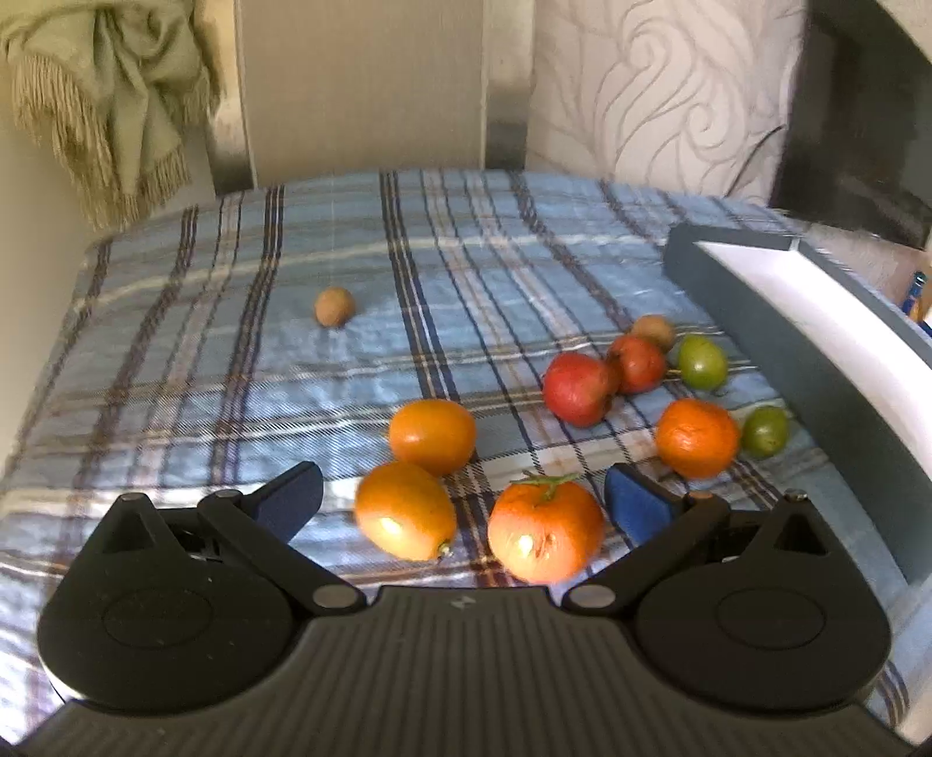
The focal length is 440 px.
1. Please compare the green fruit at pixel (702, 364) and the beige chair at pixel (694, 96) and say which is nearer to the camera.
green fruit
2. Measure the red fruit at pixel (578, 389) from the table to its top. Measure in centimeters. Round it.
3
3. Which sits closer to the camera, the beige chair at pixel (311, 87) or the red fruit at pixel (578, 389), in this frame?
red fruit
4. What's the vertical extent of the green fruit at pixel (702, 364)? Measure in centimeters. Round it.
2
